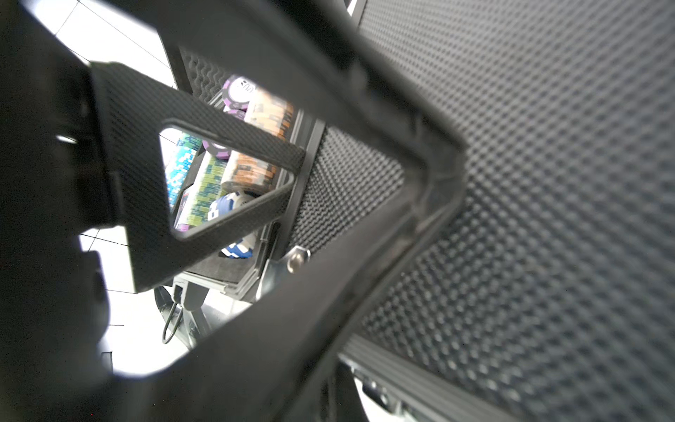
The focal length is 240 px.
1. Compare point [559, 116] with point [325, 155]: which one is closer to the camera?
point [559, 116]
2. Need depth of point [216, 285] from the camera. Round it.
6 inches
3. Where along the depth axis is point [290, 187], counting from the camera? Round it.
4 inches
4. Find the distance between point [121, 165] and point [290, 187]. Round it.
2 inches
5. Point [121, 165] or point [188, 46]: which one is nearer the camera?
point [188, 46]
